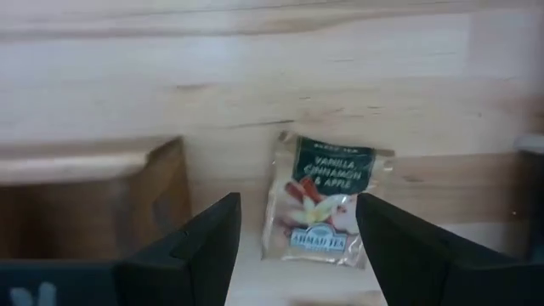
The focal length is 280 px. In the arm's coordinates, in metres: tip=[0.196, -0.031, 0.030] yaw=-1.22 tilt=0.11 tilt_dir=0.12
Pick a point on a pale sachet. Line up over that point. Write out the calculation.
Pale sachet: pixel (327, 200)
Going straight down, the gripper lands at: (290, 166)
Gap right in the picture ≈ 0.021 m
Gap up in the picture ≈ -0.019 m
Picture right, in the arm's axes = (cos(yaw), sin(yaw)) = (cos(-1.22), sin(-1.22)) = (0.344, -0.939)
Picture up, in the arm's axes = (-sin(yaw), cos(yaw)) = (0.939, 0.344)
Move = gap right × picture right + gap up × picture up = 0.021 × (0.344, -0.939) + (-0.019) × (0.939, 0.344) = (-0.011, -0.026) m
New position = tip + move = (0.196, -0.031) + (-0.011, -0.026) = (0.185, -0.057) m
Distance to move = √((-0.011)² + (-0.026)²) = 0.028 m
Lined up already (within 0.02 m)? 0.028 ≥ 0.02, so no
